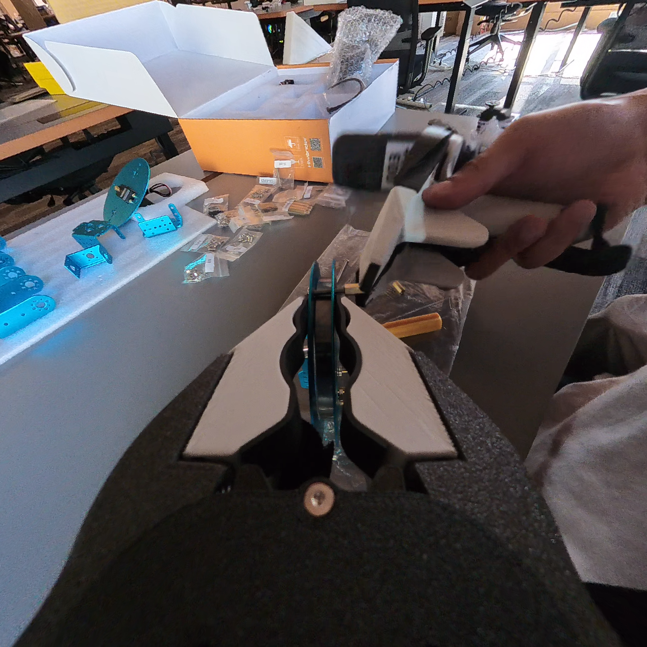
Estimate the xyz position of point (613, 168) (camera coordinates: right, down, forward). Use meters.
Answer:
(0.157, -0.084, 0.147)

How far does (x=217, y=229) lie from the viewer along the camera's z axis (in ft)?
1.311

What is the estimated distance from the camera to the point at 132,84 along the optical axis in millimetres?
454

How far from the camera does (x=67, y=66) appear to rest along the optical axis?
485mm

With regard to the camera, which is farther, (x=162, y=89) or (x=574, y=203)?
(x=162, y=89)

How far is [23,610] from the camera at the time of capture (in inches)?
6.64

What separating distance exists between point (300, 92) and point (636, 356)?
70.6 centimetres

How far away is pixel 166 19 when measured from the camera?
65.3 centimetres

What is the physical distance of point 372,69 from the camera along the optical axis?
548mm

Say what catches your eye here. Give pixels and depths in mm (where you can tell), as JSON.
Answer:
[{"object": "open orange box", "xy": [255, 147], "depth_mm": 441}, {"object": "small brass post", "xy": [351, 289]}]

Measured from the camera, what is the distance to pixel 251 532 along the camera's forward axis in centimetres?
4.7

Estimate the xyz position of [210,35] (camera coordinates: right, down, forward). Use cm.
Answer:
(-26.5, -67.7, 63.7)

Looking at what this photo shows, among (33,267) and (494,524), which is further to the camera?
(33,267)

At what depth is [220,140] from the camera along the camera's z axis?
0.461 meters

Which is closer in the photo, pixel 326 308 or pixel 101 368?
pixel 326 308

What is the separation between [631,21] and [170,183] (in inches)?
89.12

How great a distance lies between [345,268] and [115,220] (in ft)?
1.235

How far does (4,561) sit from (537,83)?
4.194 meters
